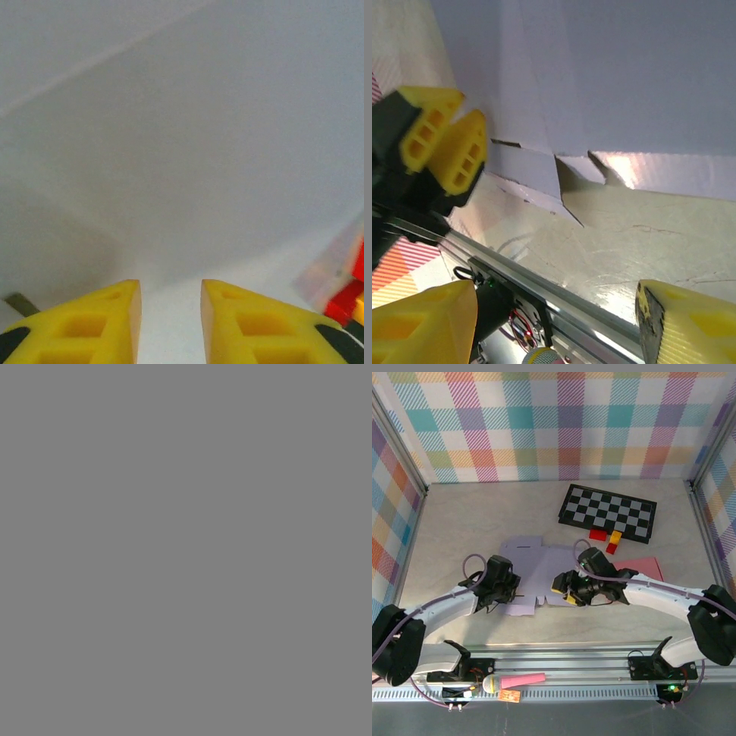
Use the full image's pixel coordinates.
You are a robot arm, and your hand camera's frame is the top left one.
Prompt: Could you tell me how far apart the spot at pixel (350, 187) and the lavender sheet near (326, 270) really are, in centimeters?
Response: 10.1 centimeters

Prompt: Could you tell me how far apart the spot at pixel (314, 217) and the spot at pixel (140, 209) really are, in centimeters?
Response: 16.4 centimeters

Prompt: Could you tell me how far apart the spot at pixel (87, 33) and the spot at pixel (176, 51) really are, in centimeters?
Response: 3.1 centimeters

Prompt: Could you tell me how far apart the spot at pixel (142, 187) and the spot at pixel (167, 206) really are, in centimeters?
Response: 1.8 centimeters

